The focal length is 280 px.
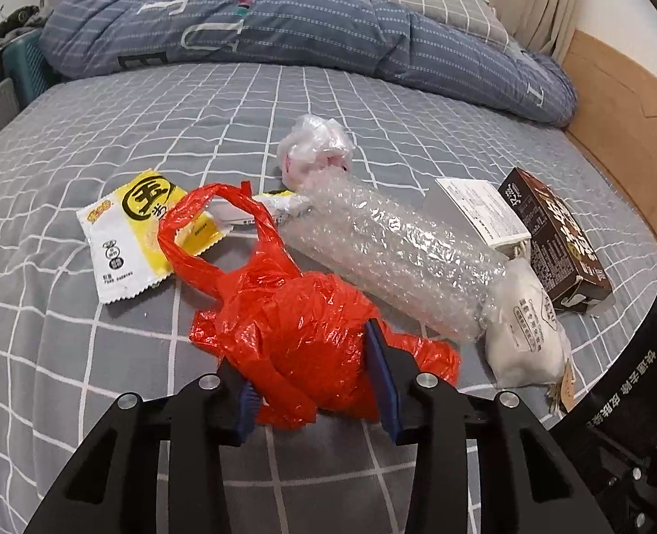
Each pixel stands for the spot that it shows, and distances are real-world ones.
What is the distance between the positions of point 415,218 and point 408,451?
0.132 meters

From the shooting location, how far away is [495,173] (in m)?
0.342

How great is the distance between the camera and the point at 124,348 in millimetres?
114

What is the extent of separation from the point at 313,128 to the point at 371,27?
0.527m

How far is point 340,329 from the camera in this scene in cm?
10.0

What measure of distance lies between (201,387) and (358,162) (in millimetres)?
247

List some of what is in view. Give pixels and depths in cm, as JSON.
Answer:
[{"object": "crinkled red plastic bag", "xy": [301, 329], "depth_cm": 9.2}, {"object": "checked bed", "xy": [90, 375], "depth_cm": 9.8}]

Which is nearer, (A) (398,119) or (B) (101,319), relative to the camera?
(B) (101,319)

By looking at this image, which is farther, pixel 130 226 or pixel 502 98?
pixel 502 98

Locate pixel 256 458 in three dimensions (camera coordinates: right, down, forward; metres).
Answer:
(-0.032, 0.088, 0.104)

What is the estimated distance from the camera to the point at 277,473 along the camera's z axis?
101 mm

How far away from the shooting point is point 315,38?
0.469m

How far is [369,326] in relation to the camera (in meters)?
0.104

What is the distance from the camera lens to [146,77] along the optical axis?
42.1cm

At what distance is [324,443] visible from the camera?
115 mm

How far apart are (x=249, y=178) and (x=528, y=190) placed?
0.266 m

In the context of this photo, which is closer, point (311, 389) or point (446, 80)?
point (311, 389)

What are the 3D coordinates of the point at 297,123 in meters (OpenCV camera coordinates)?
(-0.023, -0.109, 0.195)
